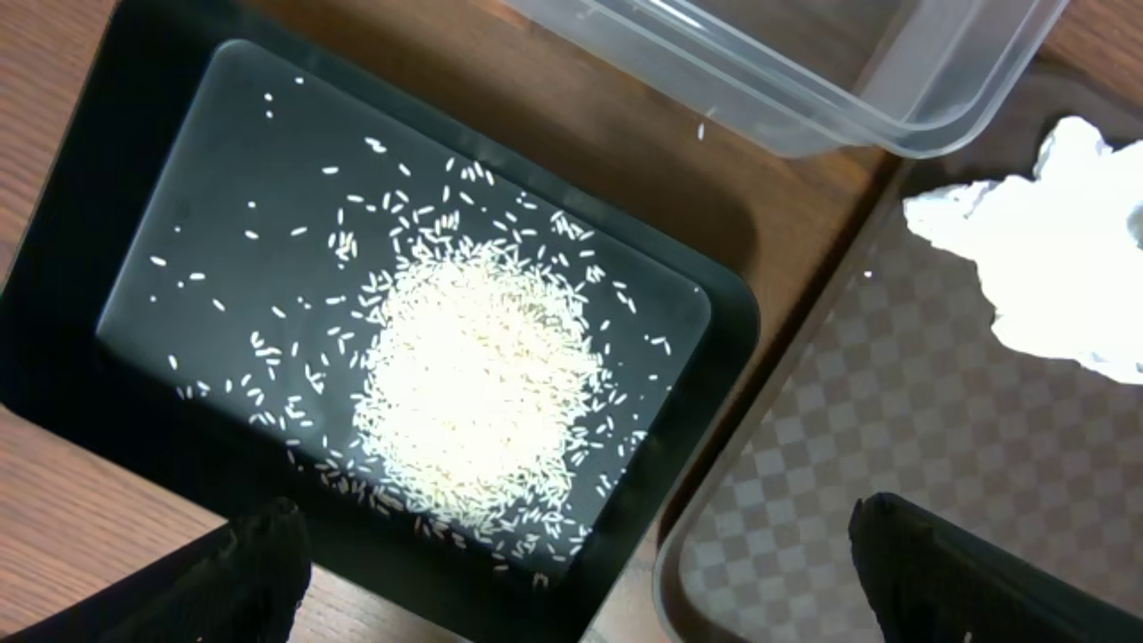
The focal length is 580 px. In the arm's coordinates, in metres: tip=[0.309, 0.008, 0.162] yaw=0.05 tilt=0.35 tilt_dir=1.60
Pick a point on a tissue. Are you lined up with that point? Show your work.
Tissue: at (1045, 231)
Going straight down, the gripper lands at: (571, 356)
Offset right in the image ≈ 0.202 m
Offset up in the image ≈ 0.057 m
Image right, in the arm's axes = (cos(yaw), sin(yaw)) = (cos(0.05), sin(0.05)) = (0.999, 0.050)
Image up, in the arm's axes = (-sin(yaw), cos(yaw)) = (-0.050, 0.999)
Move = offset right * image right + offset up * image up = 0.202 * (0.999, 0.050) + 0.057 * (-0.050, 0.999) = (0.199, 0.067) m
Goal = tip + move = (0.309, 0.008) + (0.199, 0.067) = (0.508, 0.075) m
Distance to move = sqrt(0.199^2 + 0.067^2) = 0.210 m
Lined up (within 0.02 m)? 0.210 >= 0.02, so no
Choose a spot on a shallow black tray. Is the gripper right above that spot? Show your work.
Shallow black tray: at (97, 402)
Going straight down, the gripper lands at: (571, 356)
Offset right in the image ≈ -0.209 m
Offset up in the image ≈ -0.022 m
Image right, in the arm's axes = (cos(yaw), sin(yaw)) = (cos(0.05), sin(0.05)) = (0.999, 0.050)
Image up, in the arm's axes = (-sin(yaw), cos(yaw)) = (-0.050, 0.999)
Move = offset right * image right + offset up * image up = -0.209 * (0.999, 0.050) + (-0.022) * (-0.050, 0.999) = (-0.208, -0.032) m
Goal = tip + move = (0.309, 0.008) + (-0.208, -0.032) = (0.101, -0.024) m
Distance to move = sqrt((-0.208)^2 + (-0.032)^2) = 0.210 m
Lined up (within 0.02 m)? 0.210 >= 0.02, so no
